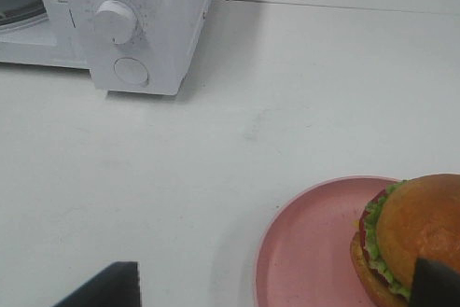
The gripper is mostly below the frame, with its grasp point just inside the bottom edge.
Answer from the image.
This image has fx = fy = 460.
How far must I push the gripper forward so the fingertips line up with the round pink plate seen at (307, 295)?
217mm

After a 300mm push forward along its pointing axis, is the end effector still shy of the burger seen at (442, 233)? Return a boolean.
False

Shift needed to aim at the round pink plate seen at (307, 295), excluding any forward motion?
Right by 31mm, down by 155mm

